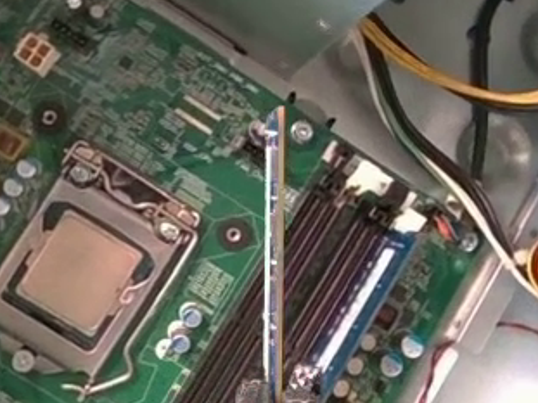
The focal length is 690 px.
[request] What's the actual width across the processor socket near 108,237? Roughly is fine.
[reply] Roughly 5 cm.
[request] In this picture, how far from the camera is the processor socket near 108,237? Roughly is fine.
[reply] The depth is 23 cm.
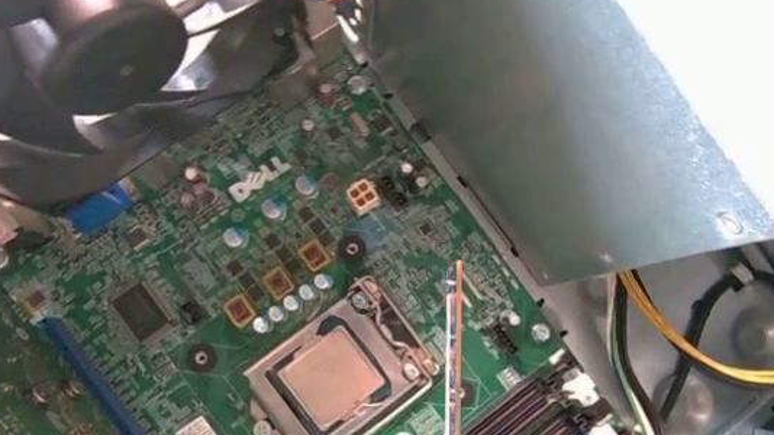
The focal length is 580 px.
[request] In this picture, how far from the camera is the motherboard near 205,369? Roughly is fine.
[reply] The depth is 23 cm.
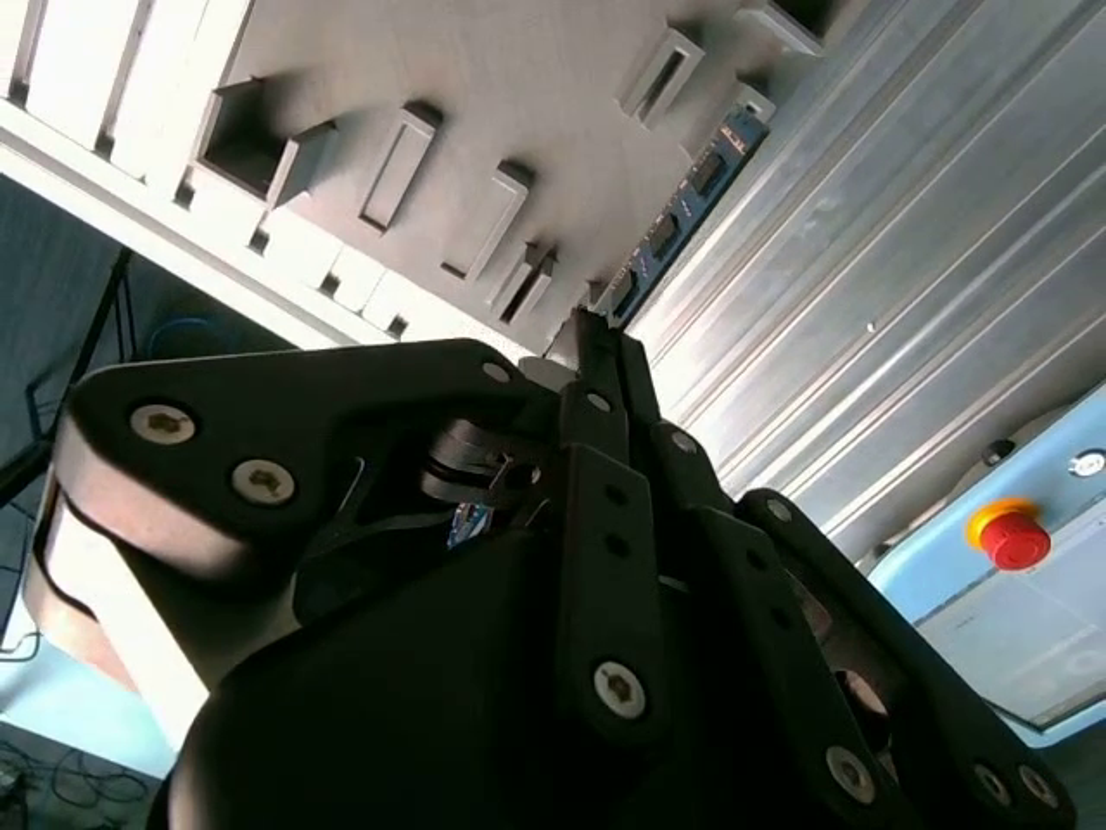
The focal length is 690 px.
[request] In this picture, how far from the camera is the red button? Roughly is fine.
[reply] The depth is 33 cm.
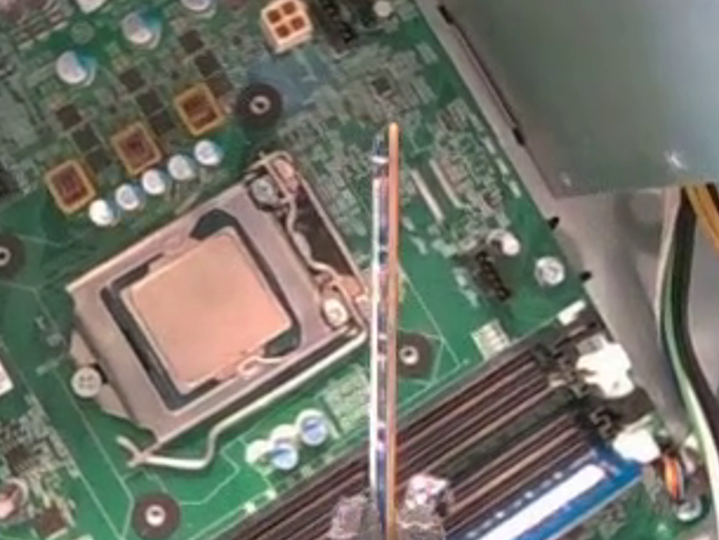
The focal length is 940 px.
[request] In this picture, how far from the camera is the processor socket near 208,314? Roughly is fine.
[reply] The depth is 23 cm.
